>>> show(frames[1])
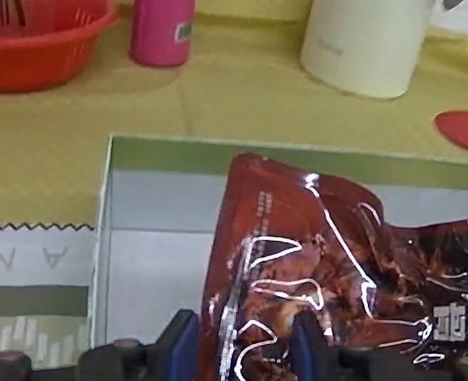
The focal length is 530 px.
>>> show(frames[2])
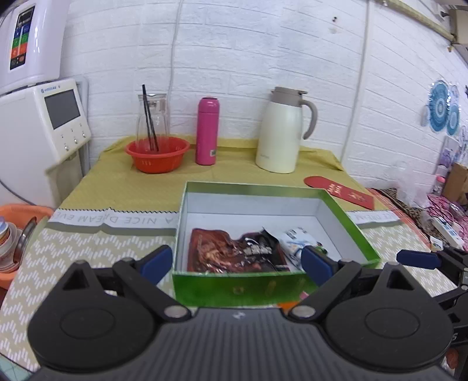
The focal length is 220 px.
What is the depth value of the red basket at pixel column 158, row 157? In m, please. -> ~0.506m
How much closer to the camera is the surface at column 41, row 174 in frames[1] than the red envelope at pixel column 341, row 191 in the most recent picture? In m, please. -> 0.243m
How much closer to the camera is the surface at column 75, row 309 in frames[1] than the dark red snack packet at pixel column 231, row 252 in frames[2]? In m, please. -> 0.041m
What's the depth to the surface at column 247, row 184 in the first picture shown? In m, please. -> ~0.186m
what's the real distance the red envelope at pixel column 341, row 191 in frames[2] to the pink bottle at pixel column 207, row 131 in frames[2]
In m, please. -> ~0.433m
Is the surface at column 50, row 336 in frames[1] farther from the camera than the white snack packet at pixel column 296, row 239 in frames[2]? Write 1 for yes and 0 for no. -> 0
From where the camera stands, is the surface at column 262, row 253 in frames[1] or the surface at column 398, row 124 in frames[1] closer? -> The surface at column 262, row 253 in frames[1]
